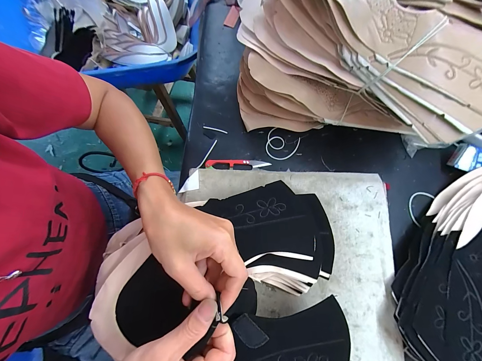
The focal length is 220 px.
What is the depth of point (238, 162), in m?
0.352
